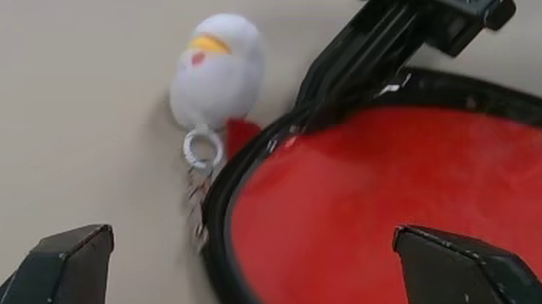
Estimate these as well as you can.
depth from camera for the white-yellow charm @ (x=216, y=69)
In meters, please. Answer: About 0.287 m.
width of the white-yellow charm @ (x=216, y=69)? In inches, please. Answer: About 1.9 in.
